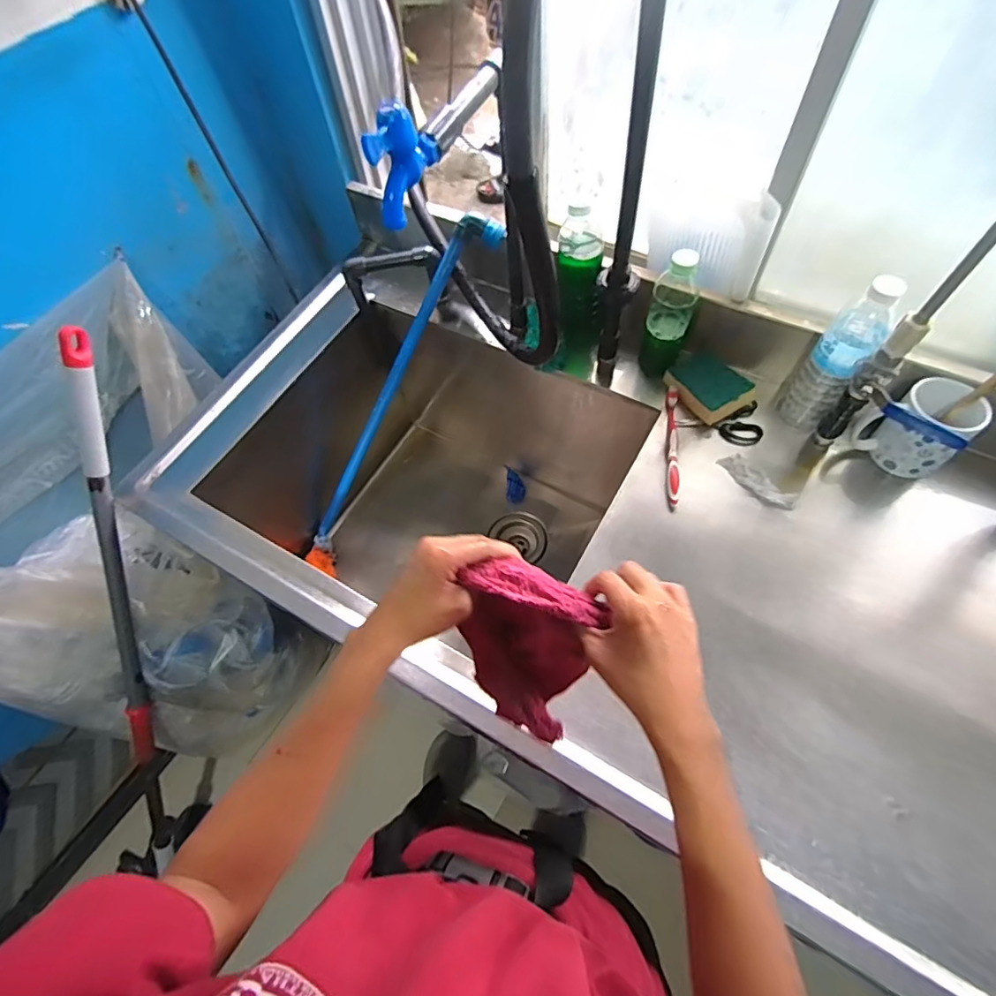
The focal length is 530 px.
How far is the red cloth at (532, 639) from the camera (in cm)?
45.3
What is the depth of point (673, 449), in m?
0.70
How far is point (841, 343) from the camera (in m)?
0.61
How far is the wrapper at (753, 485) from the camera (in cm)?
68.4
